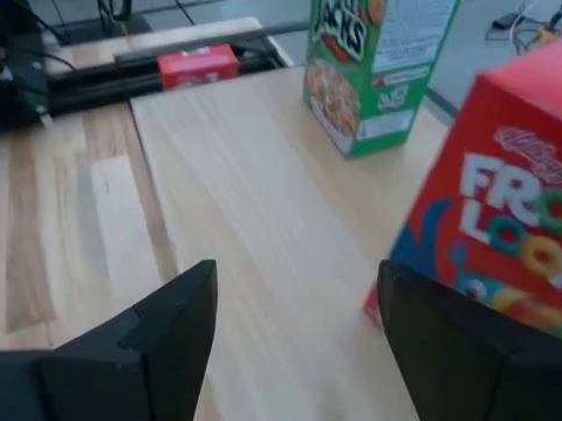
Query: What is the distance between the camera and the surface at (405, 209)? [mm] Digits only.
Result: 216
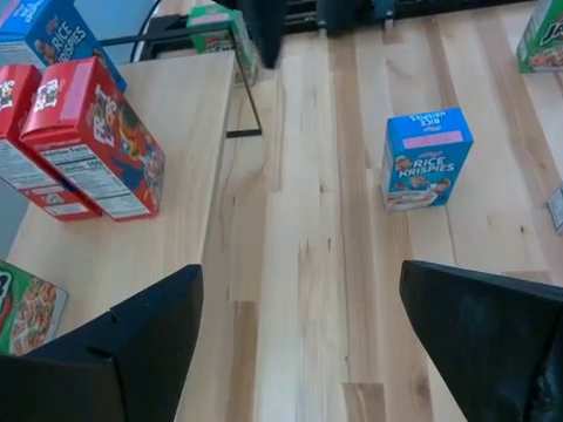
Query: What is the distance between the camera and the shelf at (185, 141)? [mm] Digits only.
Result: 381
